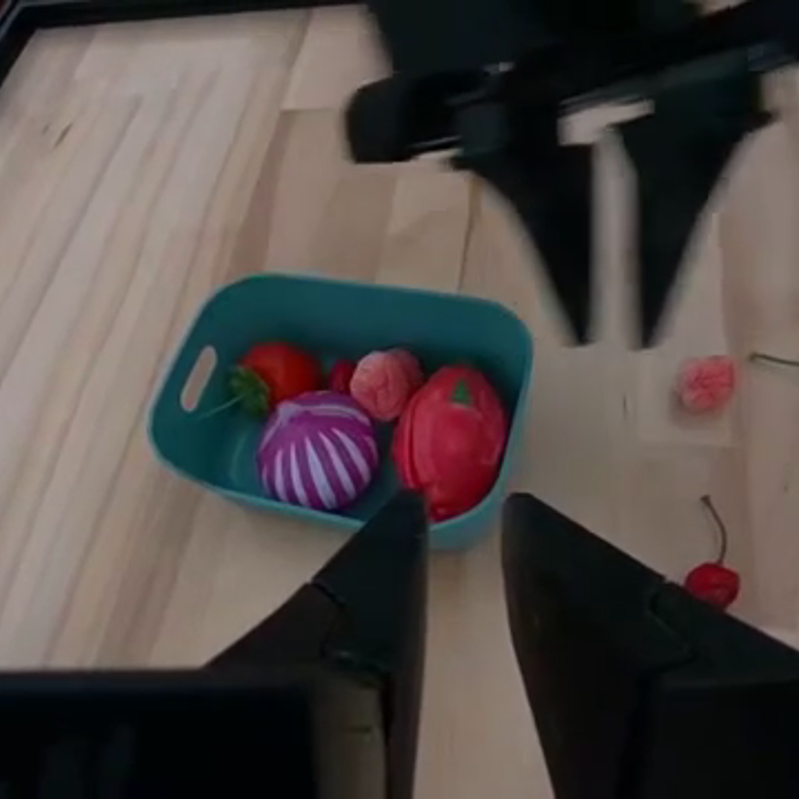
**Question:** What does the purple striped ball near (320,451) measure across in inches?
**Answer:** 2.1 inches

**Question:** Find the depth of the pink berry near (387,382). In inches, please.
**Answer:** 12.9 inches

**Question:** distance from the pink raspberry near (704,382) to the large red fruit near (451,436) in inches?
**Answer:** 4.9 inches

